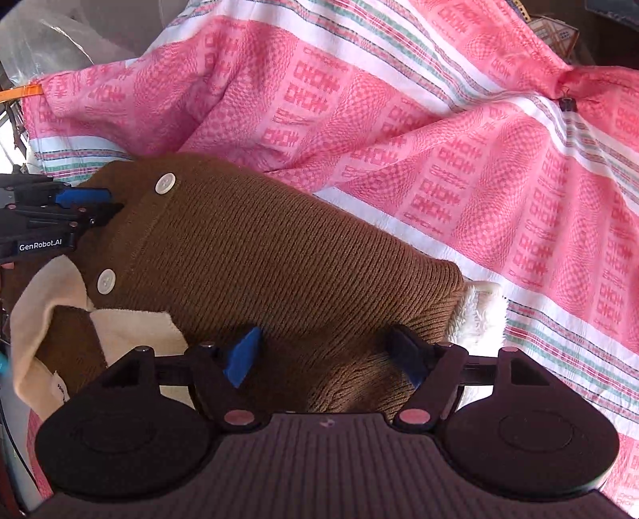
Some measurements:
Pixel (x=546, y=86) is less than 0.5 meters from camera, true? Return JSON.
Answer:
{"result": true}
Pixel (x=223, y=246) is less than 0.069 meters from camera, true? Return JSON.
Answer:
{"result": false}
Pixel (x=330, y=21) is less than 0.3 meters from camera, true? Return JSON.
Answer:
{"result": true}
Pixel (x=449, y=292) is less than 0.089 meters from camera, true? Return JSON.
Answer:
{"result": false}
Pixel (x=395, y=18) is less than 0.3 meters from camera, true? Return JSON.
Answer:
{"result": true}
